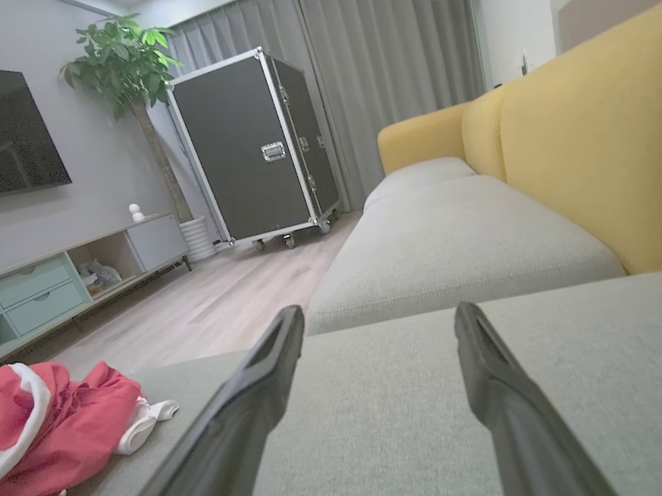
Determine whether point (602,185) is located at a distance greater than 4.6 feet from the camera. no
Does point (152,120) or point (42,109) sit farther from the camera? point (152,120)
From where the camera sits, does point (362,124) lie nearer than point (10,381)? no
